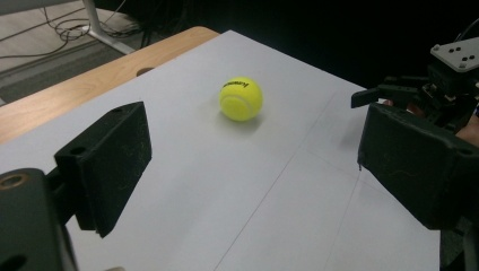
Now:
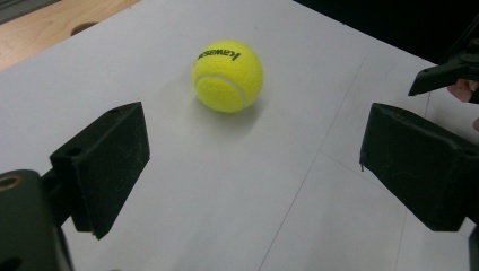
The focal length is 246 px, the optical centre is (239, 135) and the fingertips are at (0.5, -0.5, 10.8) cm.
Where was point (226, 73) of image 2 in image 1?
[240, 94]
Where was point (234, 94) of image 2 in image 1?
[244, 107]
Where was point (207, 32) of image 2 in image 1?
[227, 73]
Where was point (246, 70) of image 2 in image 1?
[252, 93]
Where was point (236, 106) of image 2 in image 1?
[245, 116]
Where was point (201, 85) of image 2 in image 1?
[225, 102]
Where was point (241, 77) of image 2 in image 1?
[249, 97]
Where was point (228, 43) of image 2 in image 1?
[242, 78]
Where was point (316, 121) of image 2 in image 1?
[299, 129]
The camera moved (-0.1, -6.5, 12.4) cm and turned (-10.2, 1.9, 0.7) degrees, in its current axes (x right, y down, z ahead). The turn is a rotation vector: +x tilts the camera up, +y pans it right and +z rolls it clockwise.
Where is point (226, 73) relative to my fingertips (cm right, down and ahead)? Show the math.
Match in image 1: (240, 94)
Lens distortion: small
Corrected for the turn = (240, 94) rotated by (10.2, -1.9, -0.7) degrees = (231, 47)
Parallax in y = 47 − 73 = -26 px
Pixels from centre = 47 − 135 = -88 px
Depth = (focal length × move down − pixels from centre × move ahead) / parallax = (246 × (-6.5) − (-88) × 12.4) / (-26) = (-1599 − (-1091.2)) / (-26) = -507.8 / (-26) = 19.5 cm
Right of the camera = (x − centre x) × depth / focal length = (226 − 239) × 19.5 / 246 = -1.0 cm
Down from the camera = (y − centre y) × depth / focal length = (73 − 135) × 19.5 / 246 = -4.9 cm
From the fingertips = (right, down, depth) − fingertips = (-1.0, -4.9, 19.5) − (0.5, -0.5, 10.8) = (-1.5, -4.4, 8.7) cm
Between the fingers? no
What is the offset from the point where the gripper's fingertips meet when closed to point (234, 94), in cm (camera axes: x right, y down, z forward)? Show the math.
Match in image 1: (244, 107)
Lens distortion: small
Corrected for the turn = (244, 107) rotated by (10.2, -1.9, -0.7) degrees = (235, 61)
Parallax in y = 61 − 94 = -33 px
Pixels from centre = 61 − 135 = -74 px
Depth = (focal length × move down − pixels from centre × move ahead) / parallax = (246 × (-6.5) − (-74) × 12.4) / (-33) = (-1599 − (-917.6)) / (-33) = -681.4 / (-33) = 20.6 cm
Right of the camera = (x − centre x) × depth / focal length = (234 − 239) × 20.6 / 246 = -0.4 cm
Down from the camera = (y − centre y) × depth / focal length = (94 − 135) × 20.6 / 246 = -3.4 cm
From the fingertips = (right, down, depth) − fingertips = (-0.4, -3.4, 20.6) − (0.5, -0.5, 10.8) = (-0.9, -2.9, 9.8) cm
Between the fingers? no
